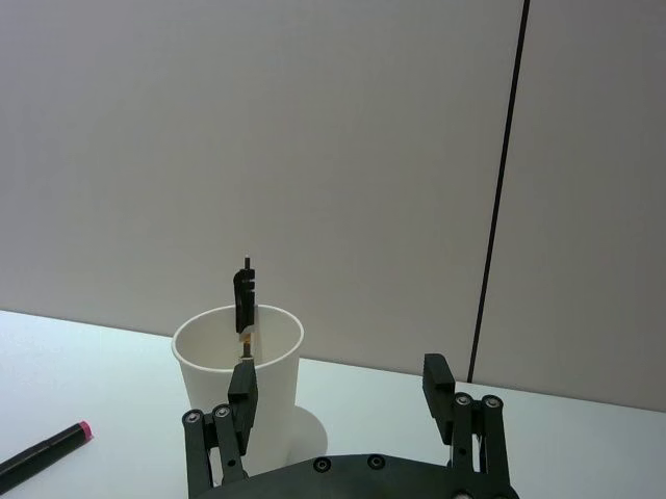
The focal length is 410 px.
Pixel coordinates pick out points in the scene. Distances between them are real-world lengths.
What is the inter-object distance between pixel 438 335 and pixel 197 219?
268mm

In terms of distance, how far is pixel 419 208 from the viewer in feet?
1.174

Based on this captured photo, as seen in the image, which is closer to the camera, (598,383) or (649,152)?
(649,152)

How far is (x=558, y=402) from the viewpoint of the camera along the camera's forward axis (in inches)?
14.44

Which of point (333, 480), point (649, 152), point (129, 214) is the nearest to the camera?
point (333, 480)

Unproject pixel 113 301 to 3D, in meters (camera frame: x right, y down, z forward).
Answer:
(-0.261, 0.063, 0.491)

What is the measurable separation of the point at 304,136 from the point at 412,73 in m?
0.104

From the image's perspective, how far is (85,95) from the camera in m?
0.403

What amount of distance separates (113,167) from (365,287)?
289mm

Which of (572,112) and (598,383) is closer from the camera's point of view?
(572,112)

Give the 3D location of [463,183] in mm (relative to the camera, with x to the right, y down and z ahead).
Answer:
(110, -55, 340)

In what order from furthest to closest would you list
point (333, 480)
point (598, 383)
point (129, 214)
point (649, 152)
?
1. point (129, 214)
2. point (598, 383)
3. point (649, 152)
4. point (333, 480)

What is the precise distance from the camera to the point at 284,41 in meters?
0.337

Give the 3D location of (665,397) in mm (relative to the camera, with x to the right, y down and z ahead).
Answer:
(296, 131, 360)

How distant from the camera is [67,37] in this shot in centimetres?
38.6

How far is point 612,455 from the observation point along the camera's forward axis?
317 millimetres

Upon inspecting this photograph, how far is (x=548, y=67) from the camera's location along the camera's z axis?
0.293 m

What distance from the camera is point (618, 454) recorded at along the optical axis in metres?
0.318

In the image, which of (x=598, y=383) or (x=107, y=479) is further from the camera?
(x=598, y=383)

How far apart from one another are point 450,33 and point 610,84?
0.119m

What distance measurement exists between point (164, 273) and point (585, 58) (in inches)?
17.08

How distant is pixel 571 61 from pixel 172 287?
42.9 centimetres

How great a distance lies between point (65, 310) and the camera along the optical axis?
518 millimetres
